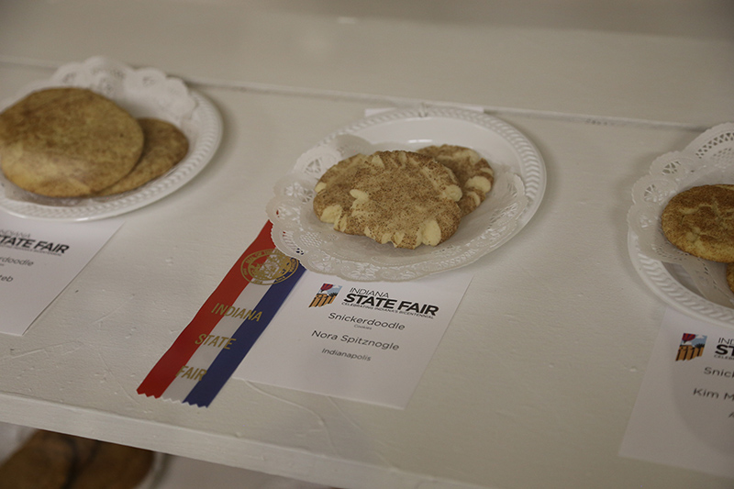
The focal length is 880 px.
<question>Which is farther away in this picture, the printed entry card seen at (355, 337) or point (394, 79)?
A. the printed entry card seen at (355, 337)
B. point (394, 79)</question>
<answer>B.</answer>
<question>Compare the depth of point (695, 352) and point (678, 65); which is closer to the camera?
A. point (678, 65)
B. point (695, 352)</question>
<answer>B.</answer>
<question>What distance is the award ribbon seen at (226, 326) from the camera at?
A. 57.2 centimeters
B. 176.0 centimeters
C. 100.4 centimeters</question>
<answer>A.</answer>
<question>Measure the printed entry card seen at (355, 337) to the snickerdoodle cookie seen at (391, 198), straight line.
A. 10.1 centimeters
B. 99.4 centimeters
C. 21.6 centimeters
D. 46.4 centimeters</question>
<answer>A.</answer>
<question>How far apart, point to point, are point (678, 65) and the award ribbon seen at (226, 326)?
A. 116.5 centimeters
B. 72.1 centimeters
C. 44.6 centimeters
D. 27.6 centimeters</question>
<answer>C.</answer>
